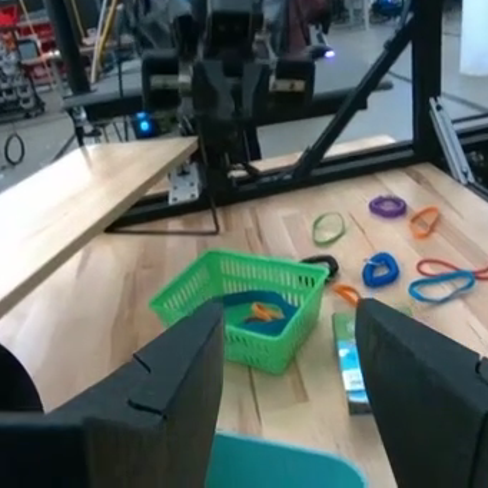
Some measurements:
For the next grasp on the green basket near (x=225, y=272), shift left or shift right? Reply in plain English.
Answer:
Left, as far as I can tell.
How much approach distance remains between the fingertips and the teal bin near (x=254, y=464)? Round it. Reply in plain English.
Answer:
The teal bin near (x=254, y=464): 13 centimetres.
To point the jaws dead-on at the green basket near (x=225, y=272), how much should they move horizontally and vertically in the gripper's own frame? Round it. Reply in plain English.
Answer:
Move the gripper 4 centimetres left and 17 centimetres down.
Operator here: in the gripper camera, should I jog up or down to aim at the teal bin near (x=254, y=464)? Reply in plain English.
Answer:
Go down.
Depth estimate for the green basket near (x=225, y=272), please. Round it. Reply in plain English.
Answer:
Approximately 53 centimetres.
